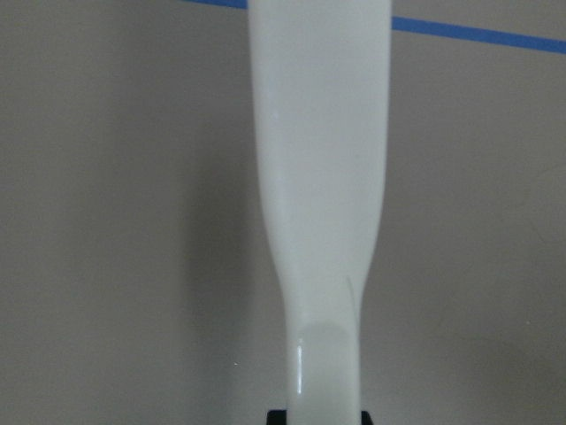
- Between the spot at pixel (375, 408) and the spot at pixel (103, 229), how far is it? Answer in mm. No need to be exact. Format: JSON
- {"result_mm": 282}
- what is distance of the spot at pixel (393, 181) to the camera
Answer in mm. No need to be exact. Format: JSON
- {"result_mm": 339}
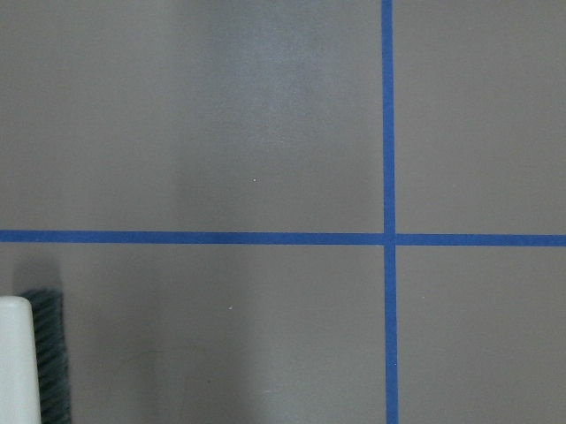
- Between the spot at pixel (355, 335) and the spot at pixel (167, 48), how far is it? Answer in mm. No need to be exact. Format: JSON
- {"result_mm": 294}
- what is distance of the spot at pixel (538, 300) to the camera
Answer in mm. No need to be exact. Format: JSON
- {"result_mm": 345}
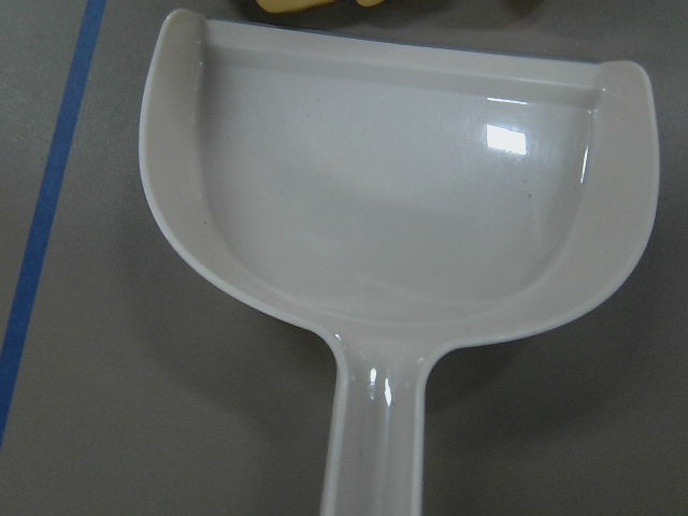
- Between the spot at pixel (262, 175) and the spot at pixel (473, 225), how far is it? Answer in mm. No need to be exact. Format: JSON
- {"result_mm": 109}
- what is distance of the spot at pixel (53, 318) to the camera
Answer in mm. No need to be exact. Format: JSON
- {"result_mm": 236}
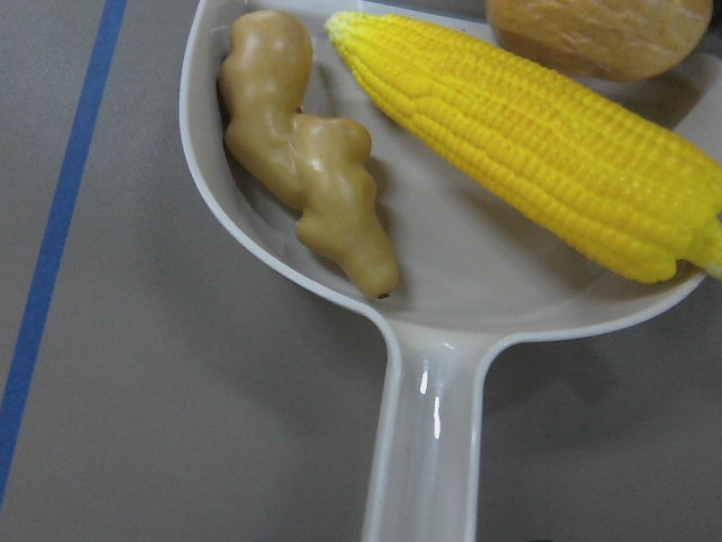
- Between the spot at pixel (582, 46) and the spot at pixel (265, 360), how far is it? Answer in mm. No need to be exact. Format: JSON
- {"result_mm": 183}
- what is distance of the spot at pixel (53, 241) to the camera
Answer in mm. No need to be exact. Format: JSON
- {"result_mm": 233}
